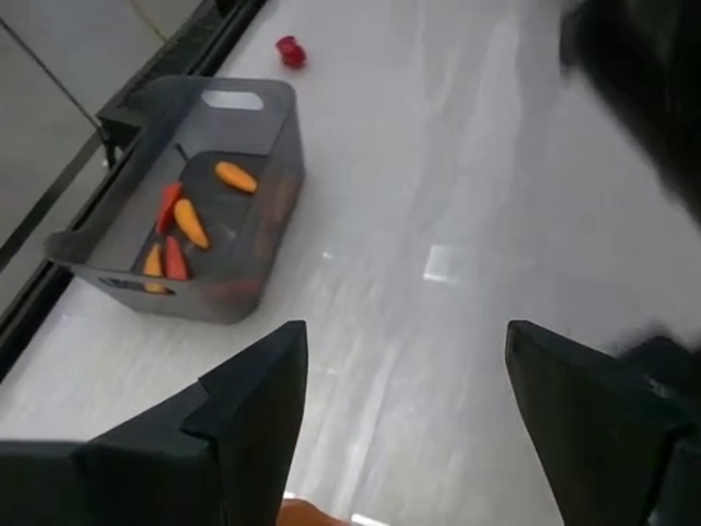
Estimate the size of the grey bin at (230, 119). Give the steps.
Physical size ≈ 21.1 cm
Edge pixels: (131, 307), (266, 80)
Size in pixels = √((266 − 131)² + (307 − 80)²) = 264 px
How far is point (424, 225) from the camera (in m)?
0.397
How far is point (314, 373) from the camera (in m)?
0.338
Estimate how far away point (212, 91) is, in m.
0.410
